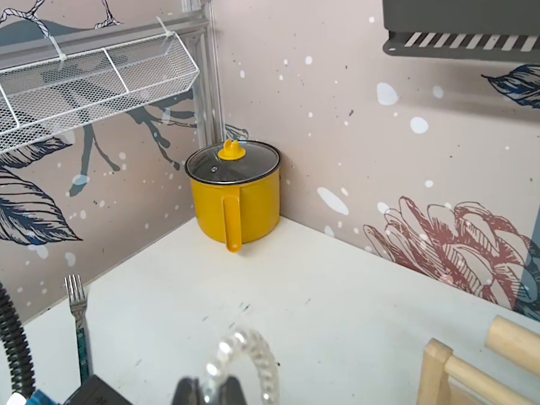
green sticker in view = 0
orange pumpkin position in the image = not in view
can see the fork = 1
